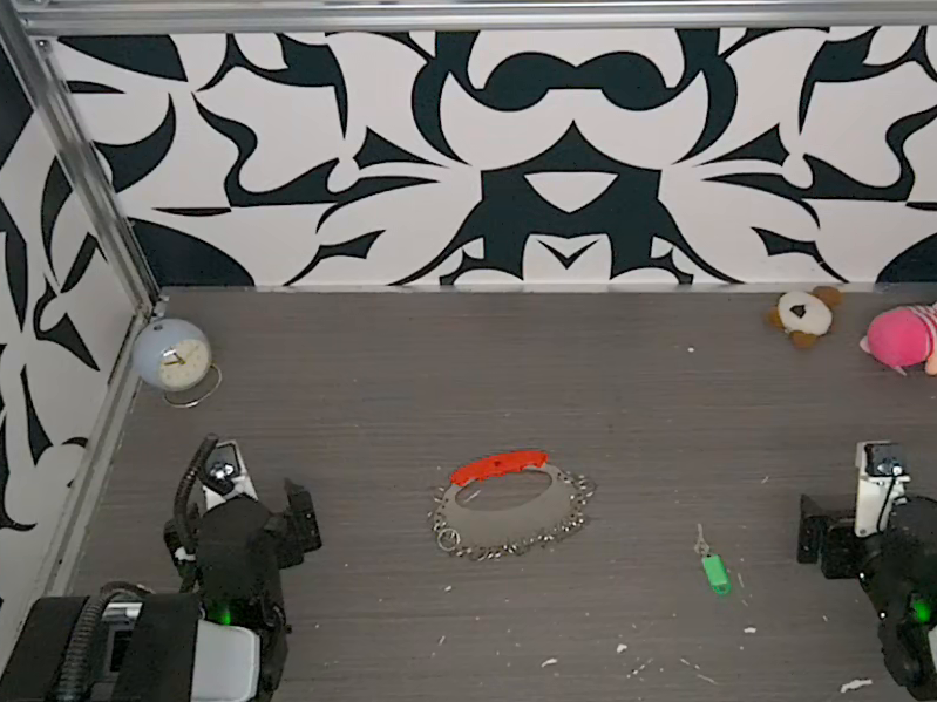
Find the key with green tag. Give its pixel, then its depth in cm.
(715, 570), 97.3 cm
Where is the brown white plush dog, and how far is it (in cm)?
(803, 318), 118.2 cm
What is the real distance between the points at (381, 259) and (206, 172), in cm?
25.2
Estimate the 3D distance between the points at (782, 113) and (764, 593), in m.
0.58
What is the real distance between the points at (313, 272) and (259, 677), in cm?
69.5
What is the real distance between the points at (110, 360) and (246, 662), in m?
0.69
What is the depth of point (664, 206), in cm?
119.3
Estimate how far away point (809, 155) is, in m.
1.14
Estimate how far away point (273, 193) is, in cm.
116.9
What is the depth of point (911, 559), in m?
0.76
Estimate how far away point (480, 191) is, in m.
1.17
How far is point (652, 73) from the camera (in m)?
1.04
